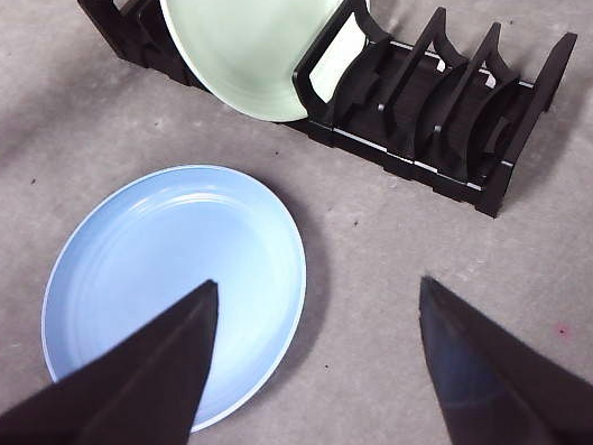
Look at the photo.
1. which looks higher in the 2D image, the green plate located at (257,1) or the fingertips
The green plate located at (257,1).
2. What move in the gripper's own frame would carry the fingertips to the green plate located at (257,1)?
Left: 47 mm; up: 55 mm; forward: 323 mm.
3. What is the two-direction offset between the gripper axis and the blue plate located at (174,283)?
Left: 110 mm; down: 148 mm.
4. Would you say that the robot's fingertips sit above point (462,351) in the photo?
Yes.
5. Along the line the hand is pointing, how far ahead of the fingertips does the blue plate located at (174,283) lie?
230 mm.
